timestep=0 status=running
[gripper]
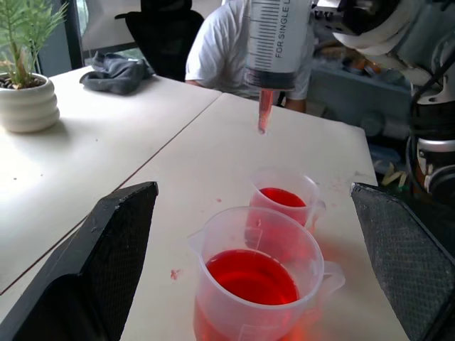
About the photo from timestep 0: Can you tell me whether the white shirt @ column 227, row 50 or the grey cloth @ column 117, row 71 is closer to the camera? Should be the grey cloth.
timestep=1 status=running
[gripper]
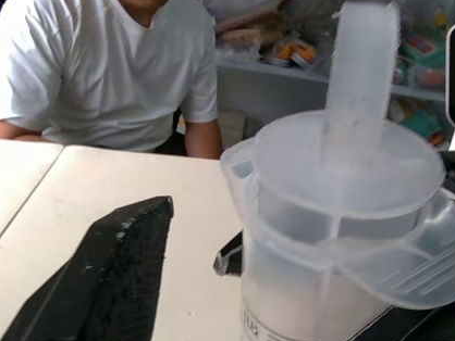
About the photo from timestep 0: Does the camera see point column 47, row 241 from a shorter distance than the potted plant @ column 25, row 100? Yes
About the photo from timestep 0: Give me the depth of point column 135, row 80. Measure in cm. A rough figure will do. 67 cm from the camera.
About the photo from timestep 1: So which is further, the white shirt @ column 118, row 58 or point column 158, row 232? The farther one is the white shirt @ column 118, row 58.
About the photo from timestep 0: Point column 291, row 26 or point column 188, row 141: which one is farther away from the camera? My answer is point column 188, row 141.
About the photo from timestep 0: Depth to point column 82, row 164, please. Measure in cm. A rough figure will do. Approximately 42 cm.
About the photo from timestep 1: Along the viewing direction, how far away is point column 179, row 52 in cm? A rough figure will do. It's roughly 97 cm from the lens.
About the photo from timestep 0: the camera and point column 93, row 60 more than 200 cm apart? No
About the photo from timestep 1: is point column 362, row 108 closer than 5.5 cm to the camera No
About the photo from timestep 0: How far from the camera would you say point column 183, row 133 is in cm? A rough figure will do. 54 cm.
